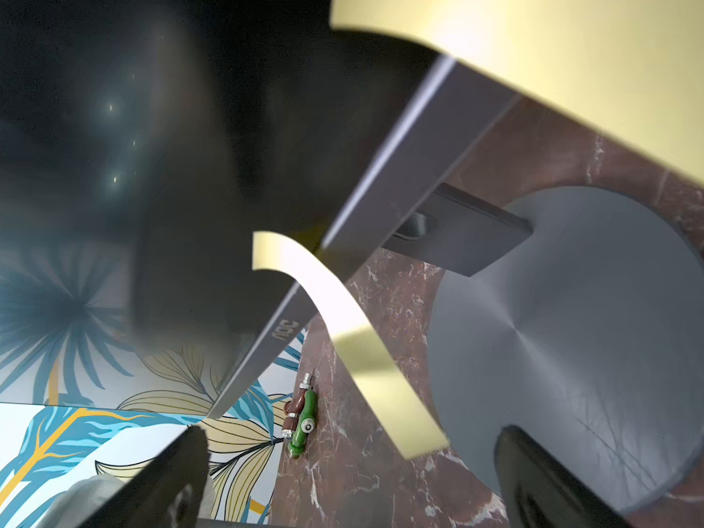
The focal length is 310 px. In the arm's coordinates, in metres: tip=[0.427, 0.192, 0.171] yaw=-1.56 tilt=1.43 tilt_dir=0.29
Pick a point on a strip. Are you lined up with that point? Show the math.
Strip: pixel (400, 409)
Where the gripper would land, going straight down: (640, 497)
Gap right in the picture ≈ 0.023 m (as if seen from straight overhead; perspective puts the point's pixel left of the landing spot)
Gap up in the picture ≈ 0.002 m
Picture right, in the arm's axes = (cos(yaw), sin(yaw)) = (cos(-1.56), sin(-1.56)) = (0.011, -1.000)
Picture up, in the arm's axes = (-sin(yaw), cos(yaw)) = (1.000, 0.011)
Move = gap right × picture right + gap up × picture up = 0.023 × (0.011, -1.000) + 0.002 × (1.000, 0.011) = (0.002, -0.023) m
New position = tip + move = (0.427, 0.192) + (0.002, -0.023) = (0.429, 0.169) m
Length of the move = √(0.002² + (-0.023)²) = 0.023 m
Lined up (within 0.02 m)? 0.023 ≥ 0.02, so no
